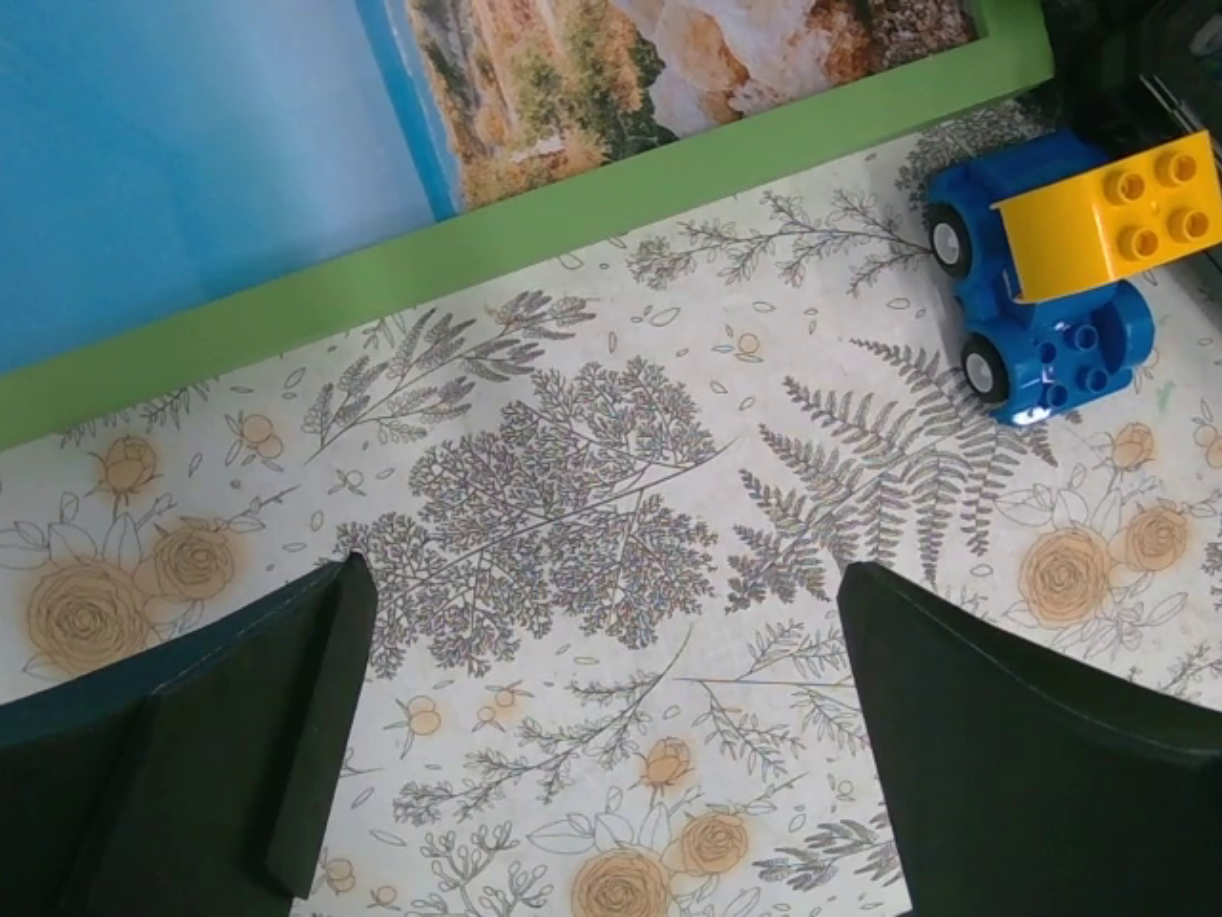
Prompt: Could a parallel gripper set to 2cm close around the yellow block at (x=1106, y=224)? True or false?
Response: false

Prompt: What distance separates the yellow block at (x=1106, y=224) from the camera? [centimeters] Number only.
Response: 22.8

